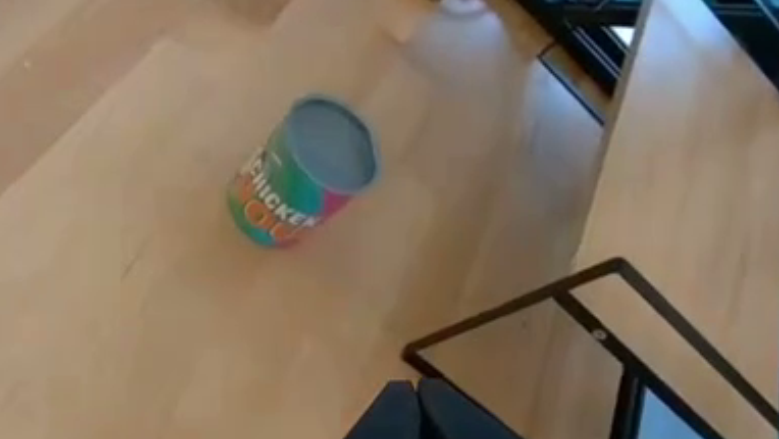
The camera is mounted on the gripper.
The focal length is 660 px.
What's your best estimate of how long the can at (x=310, y=170) is? Use cm. Tell me briefly. Answer: The estimate for the length of the can at (x=310, y=170) is 10.0 cm.
To grasp the can at (x=310, y=170), what opening width is needed? Use cm. Tell me briefly. Answer: Measured across, the can at (x=310, y=170) comes to 5.6 cm.
